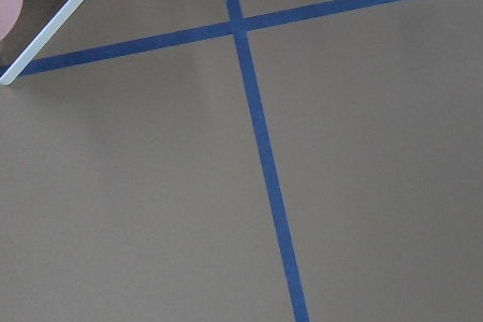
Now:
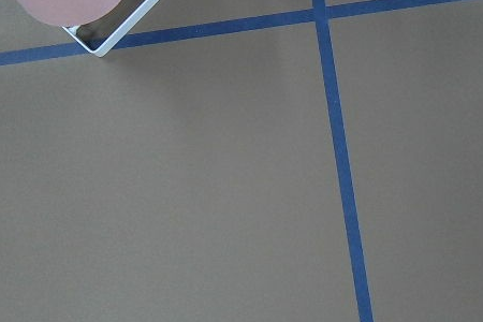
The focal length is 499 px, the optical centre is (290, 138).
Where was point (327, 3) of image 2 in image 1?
[245, 15]
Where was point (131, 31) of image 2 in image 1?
[37, 56]
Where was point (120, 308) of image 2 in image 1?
out of view
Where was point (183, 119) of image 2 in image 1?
[99, 146]
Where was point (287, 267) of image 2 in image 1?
[219, 293]
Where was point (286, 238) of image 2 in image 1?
[216, 263]
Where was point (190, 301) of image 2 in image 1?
out of view
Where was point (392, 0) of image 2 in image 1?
[312, 8]
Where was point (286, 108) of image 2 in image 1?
[208, 128]
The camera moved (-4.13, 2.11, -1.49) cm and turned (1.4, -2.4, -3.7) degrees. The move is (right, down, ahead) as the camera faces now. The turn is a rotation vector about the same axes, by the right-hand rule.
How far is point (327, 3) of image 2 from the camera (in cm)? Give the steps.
Match in image 1: (245, 15)
Lens distortion: small
Corrected for the turn = (245, 15) rotated by (-1.4, 2.4, 3.7) degrees = (274, 26)
Disparity in x = 274 − 327 = -53 px
Pixels from centre = 274 − 290 = -16 px
Depth = (focal length × move right − pixels from centre × move ahead) / disparity = (499 × (-4.13) − (-16) × (-1.49)) / (-53) = (-2060.87 − 23.84) / (-53) = -2084.71 / (-53) = 39.3 cm
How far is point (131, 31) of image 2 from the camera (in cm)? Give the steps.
Match in image 1: (37, 56)
Lens distortion: small
Corrected for the turn = (37, 56) rotated by (-1.4, 2.4, 3.7) degrees = (69, 55)
Disparity in x = 69 − 131 = -62 px
Pixels from centre = 69 − 290 = -221 px
Depth = (focal length × move right − pixels from centre × move ahead) / disparity = (499 × (-4.13) − (-221) × (-1.49)) / (-62) = (-2060.87 − 329.29) / (-62) = -2390.16 / (-62) = 38.6 cm
